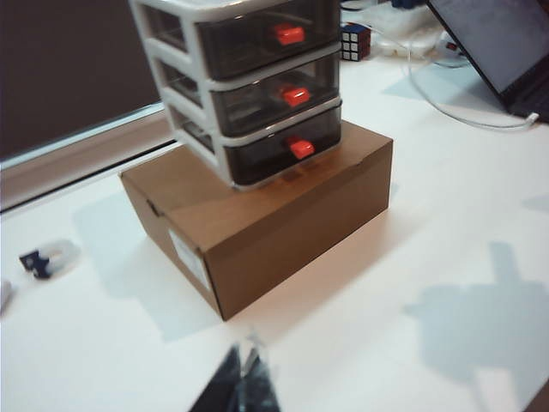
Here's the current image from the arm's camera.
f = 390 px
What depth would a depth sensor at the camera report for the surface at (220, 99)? about 0.311 m
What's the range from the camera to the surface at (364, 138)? about 0.417 m
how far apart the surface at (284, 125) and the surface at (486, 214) about 0.255 m
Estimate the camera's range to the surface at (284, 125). about 0.349 m
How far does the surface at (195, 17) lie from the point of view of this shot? about 0.271 m
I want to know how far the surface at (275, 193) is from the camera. about 0.356 m
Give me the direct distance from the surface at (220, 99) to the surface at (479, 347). about 0.289 m
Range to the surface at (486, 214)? about 0.436 m
